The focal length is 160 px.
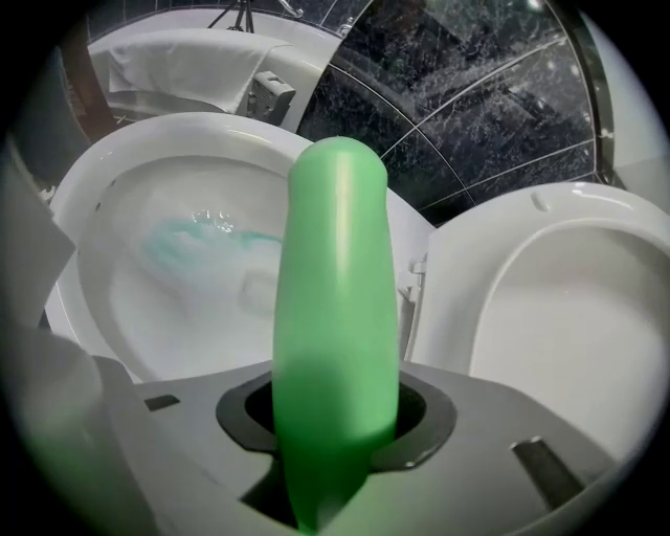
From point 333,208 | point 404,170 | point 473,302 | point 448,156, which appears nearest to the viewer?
point 333,208

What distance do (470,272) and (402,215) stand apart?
5.80 inches

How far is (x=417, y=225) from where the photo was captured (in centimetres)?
24.9

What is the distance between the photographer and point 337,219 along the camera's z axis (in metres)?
0.061

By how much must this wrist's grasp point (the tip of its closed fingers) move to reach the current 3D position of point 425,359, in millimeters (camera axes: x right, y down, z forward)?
(89, 28, 16)

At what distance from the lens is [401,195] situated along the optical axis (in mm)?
472

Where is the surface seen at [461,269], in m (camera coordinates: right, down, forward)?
(0.120, -0.001, 0.129)

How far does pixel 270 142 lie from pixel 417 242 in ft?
0.815

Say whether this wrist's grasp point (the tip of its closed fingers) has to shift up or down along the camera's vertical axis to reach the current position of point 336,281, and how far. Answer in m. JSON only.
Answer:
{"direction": "up", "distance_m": 0.049}

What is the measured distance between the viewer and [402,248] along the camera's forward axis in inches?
8.57

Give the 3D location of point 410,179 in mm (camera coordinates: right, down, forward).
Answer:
(220, -271, 403)

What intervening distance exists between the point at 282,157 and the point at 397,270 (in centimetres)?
20.3

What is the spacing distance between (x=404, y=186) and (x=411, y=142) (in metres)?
0.149

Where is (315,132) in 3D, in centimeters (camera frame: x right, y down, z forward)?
(-5.7, -37.8, 34.6)

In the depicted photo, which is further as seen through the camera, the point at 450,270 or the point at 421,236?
the point at 421,236

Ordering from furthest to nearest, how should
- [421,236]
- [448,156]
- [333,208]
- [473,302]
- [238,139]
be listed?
[448,156]
[421,236]
[238,139]
[473,302]
[333,208]

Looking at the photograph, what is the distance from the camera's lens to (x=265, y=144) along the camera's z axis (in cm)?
14.2

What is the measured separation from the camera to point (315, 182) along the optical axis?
6.7 centimetres

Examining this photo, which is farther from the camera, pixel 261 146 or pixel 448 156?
pixel 448 156

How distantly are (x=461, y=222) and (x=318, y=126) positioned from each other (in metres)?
0.415

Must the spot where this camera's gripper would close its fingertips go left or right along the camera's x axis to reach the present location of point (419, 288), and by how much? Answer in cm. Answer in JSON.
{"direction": "right", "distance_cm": 10.1}

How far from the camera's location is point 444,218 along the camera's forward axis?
19.41 inches

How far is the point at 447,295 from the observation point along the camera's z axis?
131 mm

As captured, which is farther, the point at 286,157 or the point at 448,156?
the point at 448,156

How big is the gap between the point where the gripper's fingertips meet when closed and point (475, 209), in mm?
210

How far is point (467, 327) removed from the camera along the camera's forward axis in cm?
9.6

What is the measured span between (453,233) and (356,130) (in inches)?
14.21
